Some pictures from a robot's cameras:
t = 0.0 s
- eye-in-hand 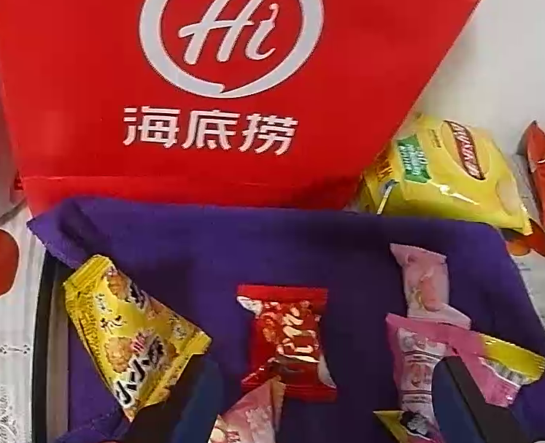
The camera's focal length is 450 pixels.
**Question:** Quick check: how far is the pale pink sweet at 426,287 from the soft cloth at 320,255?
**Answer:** Roughly 7.7 centimeters.

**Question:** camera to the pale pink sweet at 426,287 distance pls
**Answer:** Roughly 29.6 centimeters.

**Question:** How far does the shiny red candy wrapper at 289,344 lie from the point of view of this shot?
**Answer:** Roughly 24.8 centimeters.

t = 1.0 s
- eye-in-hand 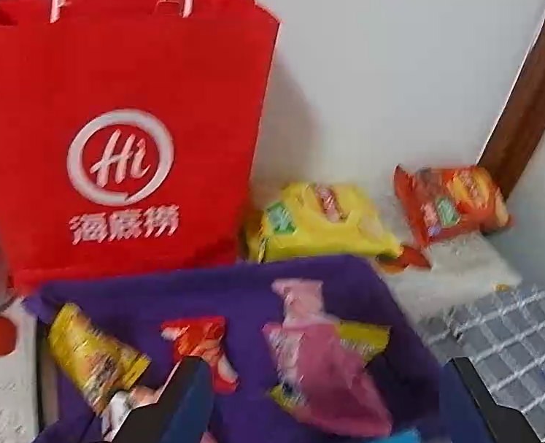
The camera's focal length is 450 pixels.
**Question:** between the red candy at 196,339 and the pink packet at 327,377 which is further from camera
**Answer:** The red candy.

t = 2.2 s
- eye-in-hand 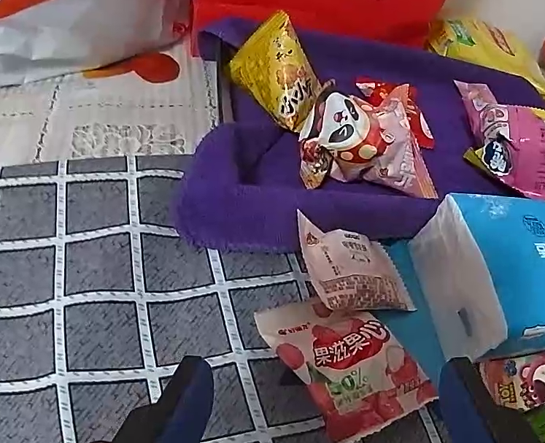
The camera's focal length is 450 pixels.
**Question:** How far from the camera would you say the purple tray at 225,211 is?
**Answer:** Roughly 22.8 centimeters.

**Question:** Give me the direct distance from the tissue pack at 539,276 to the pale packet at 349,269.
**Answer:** Roughly 9.8 centimeters.

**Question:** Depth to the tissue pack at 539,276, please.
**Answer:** Roughly 19.7 centimeters.

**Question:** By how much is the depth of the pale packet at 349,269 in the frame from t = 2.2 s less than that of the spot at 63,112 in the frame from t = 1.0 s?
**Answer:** 8.0 centimeters.

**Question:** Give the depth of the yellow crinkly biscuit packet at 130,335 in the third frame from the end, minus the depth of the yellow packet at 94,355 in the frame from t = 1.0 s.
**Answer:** -11.4 centimeters.

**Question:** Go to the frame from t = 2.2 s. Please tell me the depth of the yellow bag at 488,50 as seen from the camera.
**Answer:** Roughly 43.3 centimeters.

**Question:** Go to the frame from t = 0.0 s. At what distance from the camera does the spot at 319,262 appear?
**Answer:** Roughly 30.7 centimeters.

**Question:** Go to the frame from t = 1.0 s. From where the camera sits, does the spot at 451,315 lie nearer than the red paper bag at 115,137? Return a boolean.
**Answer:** False

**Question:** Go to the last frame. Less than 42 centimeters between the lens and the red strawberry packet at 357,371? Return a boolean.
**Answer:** True

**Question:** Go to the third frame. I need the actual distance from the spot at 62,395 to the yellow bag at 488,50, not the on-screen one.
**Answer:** Roughly 49.8 centimeters.

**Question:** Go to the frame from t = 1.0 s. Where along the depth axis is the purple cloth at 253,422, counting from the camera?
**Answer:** Roughly 34.0 centimeters.

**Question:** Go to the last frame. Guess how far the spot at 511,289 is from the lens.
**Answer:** Roughly 19.0 centimeters.

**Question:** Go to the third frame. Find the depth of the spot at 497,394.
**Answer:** Roughly 19.9 centimeters.

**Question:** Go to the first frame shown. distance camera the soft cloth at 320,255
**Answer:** Roughly 30.8 centimeters.

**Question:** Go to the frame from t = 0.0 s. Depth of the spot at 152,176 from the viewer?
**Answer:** Roughly 26.2 centimeters.

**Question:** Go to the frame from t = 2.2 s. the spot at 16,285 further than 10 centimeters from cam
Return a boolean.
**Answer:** True

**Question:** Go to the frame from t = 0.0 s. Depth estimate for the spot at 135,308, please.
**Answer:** Roughly 20.7 centimeters.

